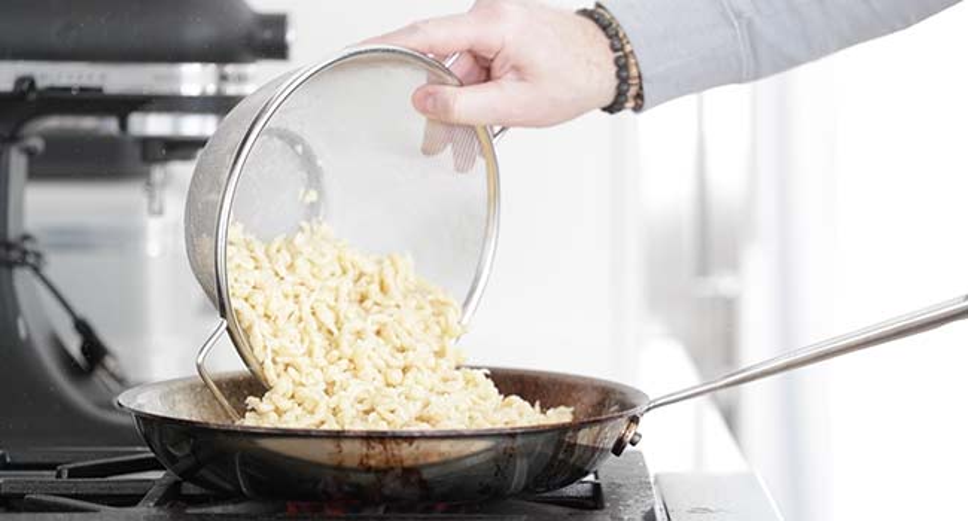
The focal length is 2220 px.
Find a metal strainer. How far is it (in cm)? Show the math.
Location: (346, 177)
Endpoints: (185, 210), (492, 154)
Size in pixels = √((492 - 185)² + (210 - 154)²) = 312 px
Real size ≈ 18.4 cm
Depth = focal length × real size / size in pixels = 2220 × 18.4 / 312 = 130.9 cm
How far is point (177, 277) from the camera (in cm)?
173.7
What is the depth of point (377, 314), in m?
1.294
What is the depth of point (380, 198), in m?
1.337
